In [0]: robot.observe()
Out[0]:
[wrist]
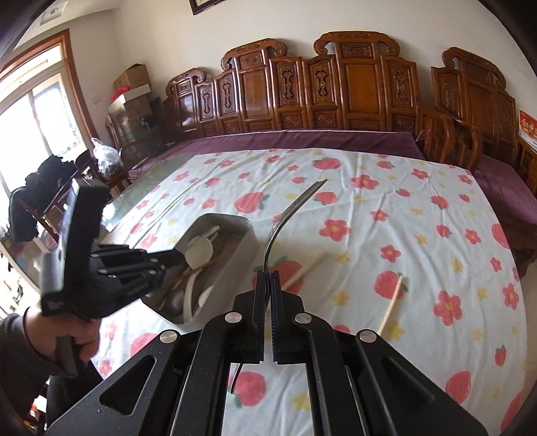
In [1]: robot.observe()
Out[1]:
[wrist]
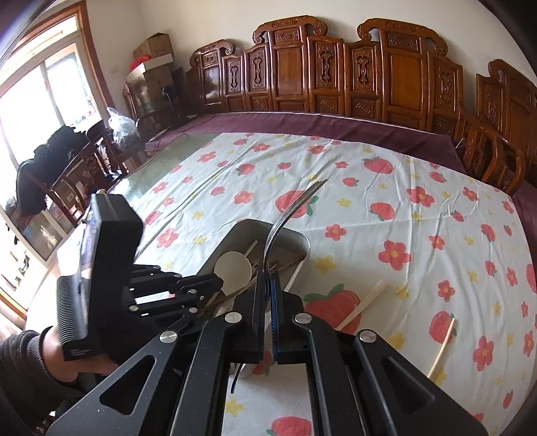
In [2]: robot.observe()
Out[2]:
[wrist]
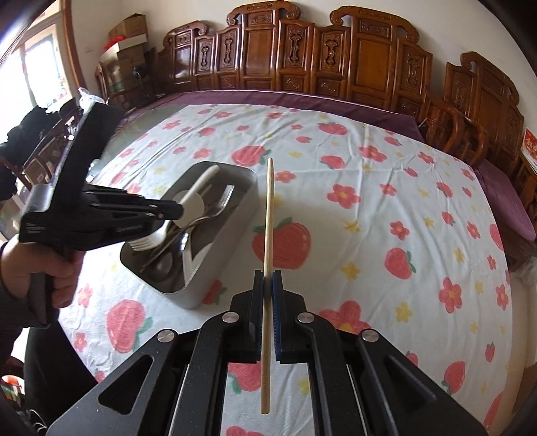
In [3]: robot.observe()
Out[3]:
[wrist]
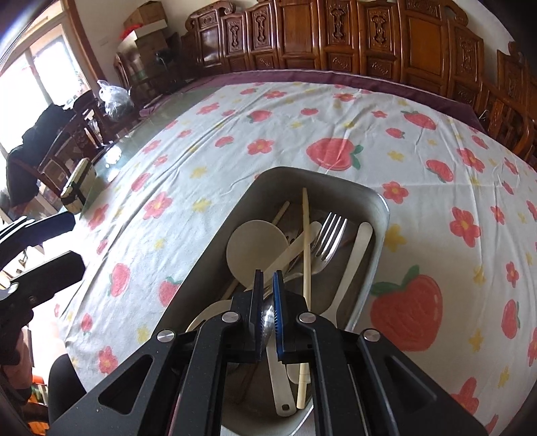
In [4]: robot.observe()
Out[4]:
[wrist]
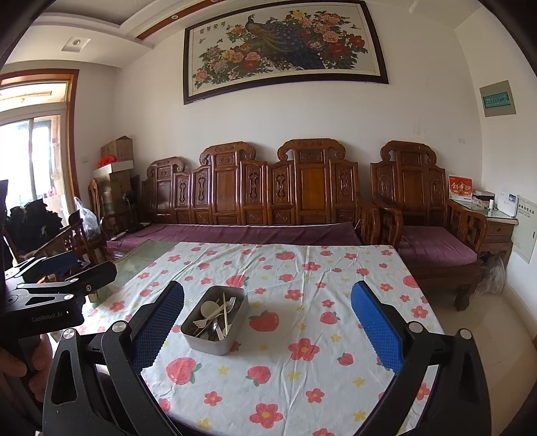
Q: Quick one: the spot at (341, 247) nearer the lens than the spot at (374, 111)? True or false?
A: True
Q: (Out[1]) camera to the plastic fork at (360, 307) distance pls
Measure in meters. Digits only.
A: 0.237
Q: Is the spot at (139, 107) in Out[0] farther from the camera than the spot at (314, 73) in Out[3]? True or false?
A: True
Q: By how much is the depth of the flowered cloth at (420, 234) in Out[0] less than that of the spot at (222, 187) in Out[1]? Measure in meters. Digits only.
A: 0.190
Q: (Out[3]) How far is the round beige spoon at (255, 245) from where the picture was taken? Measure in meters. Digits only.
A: 0.178
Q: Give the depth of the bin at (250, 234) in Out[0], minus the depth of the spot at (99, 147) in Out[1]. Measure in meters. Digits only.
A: -0.900
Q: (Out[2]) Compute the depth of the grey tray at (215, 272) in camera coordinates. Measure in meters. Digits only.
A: 0.240
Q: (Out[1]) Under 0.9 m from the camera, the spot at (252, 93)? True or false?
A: False
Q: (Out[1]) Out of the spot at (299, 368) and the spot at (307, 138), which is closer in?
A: spot at (299, 368)
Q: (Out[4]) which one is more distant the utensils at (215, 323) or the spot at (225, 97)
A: spot at (225, 97)
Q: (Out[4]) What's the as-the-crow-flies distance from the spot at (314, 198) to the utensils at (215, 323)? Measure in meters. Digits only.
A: 1.227
